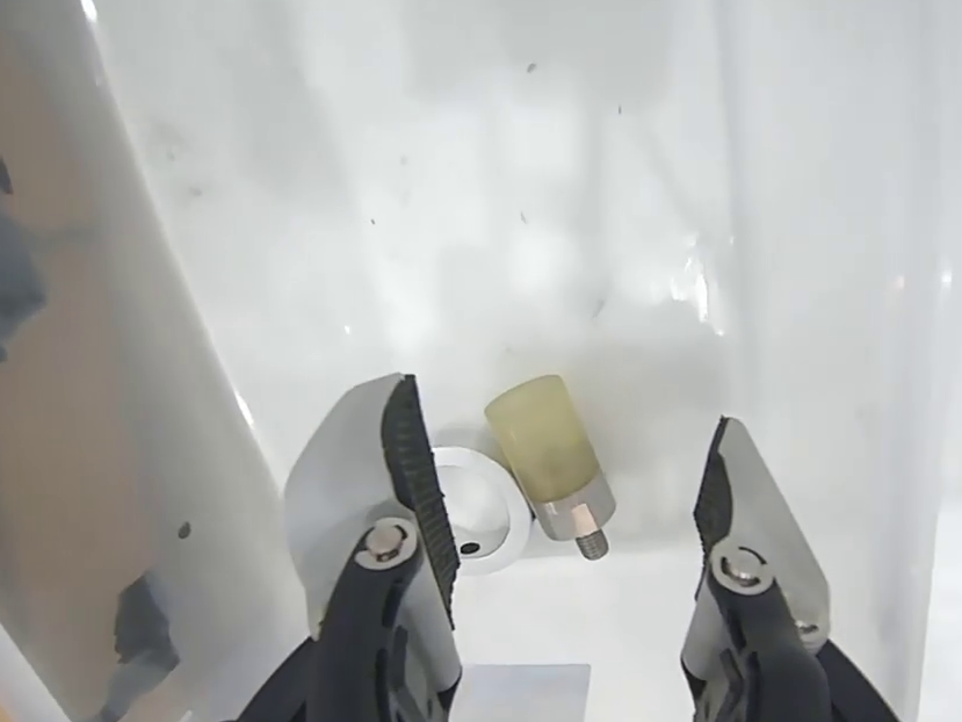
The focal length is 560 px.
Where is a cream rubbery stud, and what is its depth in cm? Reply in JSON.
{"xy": [542, 462], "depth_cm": 16.9}
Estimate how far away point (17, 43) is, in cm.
13.3
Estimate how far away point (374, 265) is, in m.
0.167
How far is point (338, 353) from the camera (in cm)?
18.0
